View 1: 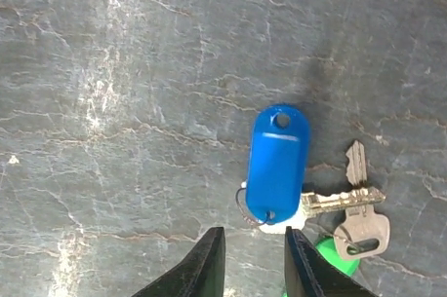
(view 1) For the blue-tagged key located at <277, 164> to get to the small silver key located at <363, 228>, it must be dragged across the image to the right.
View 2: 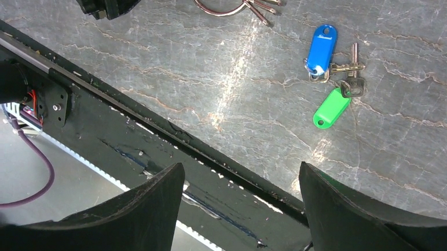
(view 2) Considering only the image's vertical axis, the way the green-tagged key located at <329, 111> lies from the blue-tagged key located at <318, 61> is down.
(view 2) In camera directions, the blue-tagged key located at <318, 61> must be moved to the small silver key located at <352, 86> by 34 mm to the right, 25 mm down and 1 mm forward.
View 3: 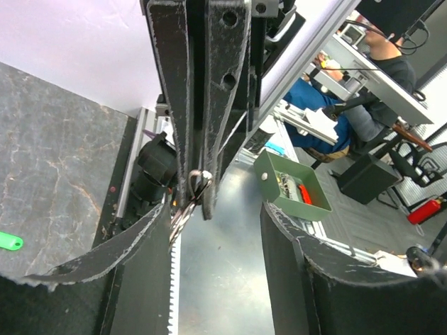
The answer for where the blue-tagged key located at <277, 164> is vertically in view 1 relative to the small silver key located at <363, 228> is up.
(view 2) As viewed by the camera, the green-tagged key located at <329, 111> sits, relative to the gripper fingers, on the right.
